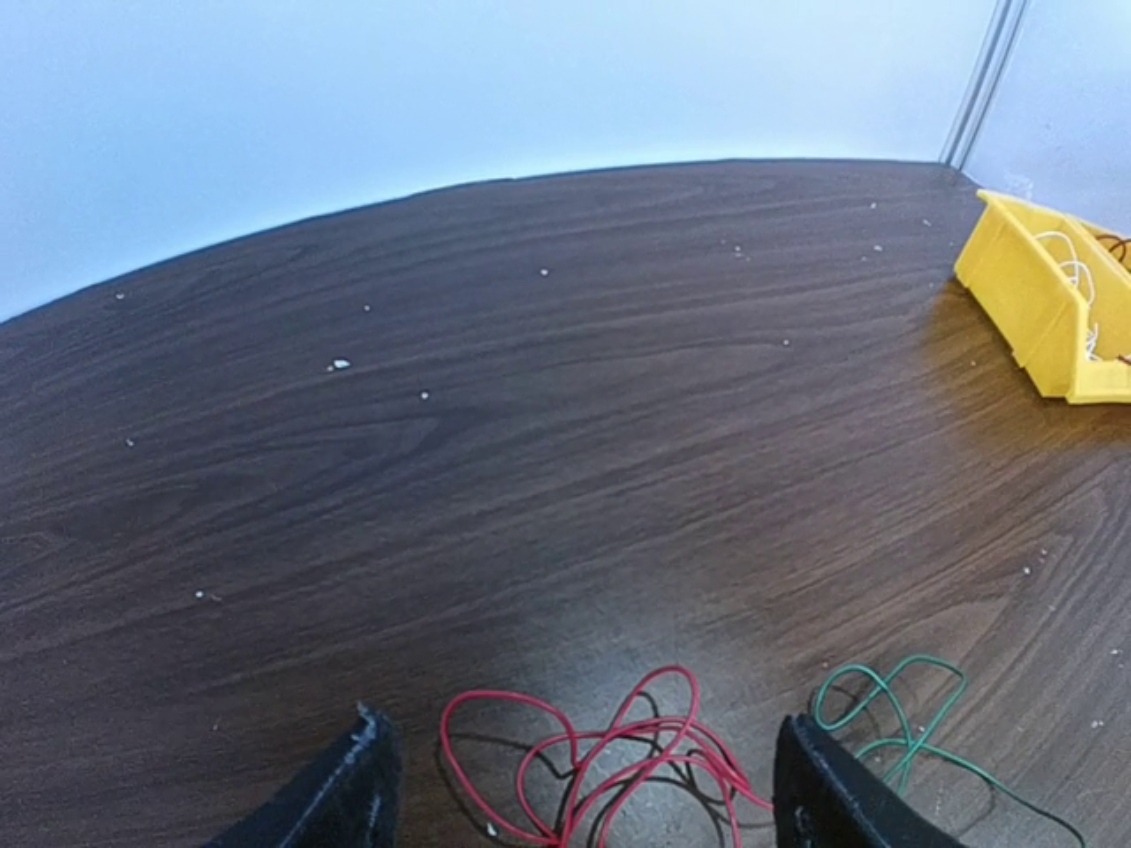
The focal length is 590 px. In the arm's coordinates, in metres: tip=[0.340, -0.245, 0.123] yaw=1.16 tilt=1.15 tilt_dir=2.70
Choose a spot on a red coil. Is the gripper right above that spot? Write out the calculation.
Red coil: pixel (601, 751)
Where the gripper would land: (558, 810)
Gap right in the picture ≈ 0.015 m
Gap up in the picture ≈ 0.023 m
Picture right, in the arm's axes = (cos(yaw), sin(yaw)) = (cos(1.16), sin(1.16)) = (0.399, 0.917)
Picture up, in the arm's axes = (-sin(yaw), cos(yaw)) = (-0.917, 0.399)
Move = gap right · picture right + gap up · picture up = 0.015 · (0.399, 0.917) + 0.023 · (-0.917, 0.399) = (-0.015, 0.023) m
New position = tip + move = (0.340, -0.245) + (-0.015, 0.023) = (0.325, -0.222) m
Length of the move = √((-0.015)² + 0.023²) = 0.027 m
Lined up (within 0.02 m)? 0.027 ≥ 0.02, so no
